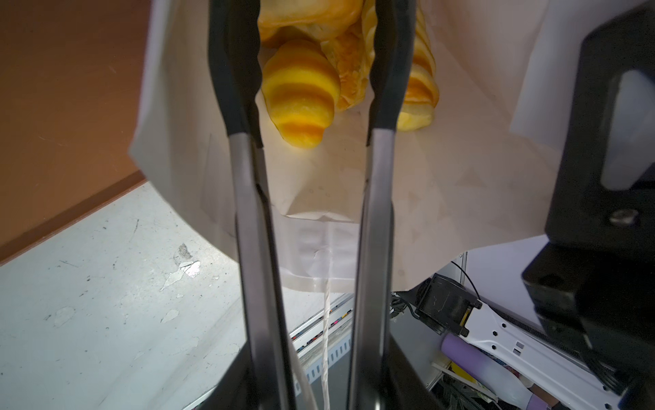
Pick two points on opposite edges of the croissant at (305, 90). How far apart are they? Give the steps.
Real size ≈ 5.8 cm
Edge pixels: (269, 114), (335, 72)
Apparent size = √((335 - 269)² + (114 - 72)²) = 78 px
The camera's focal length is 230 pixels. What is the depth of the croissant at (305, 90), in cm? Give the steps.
Depth = focal length × real size / apparent size = 230 × 5.8 / 78 = 17.1 cm
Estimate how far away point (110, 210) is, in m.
0.209
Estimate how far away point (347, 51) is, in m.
0.182
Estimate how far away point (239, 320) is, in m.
0.309
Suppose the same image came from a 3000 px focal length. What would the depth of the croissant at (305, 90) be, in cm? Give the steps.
Depth = focal length × real size / apparent size = 3000 × 5.8 / 78 = 223.1 cm
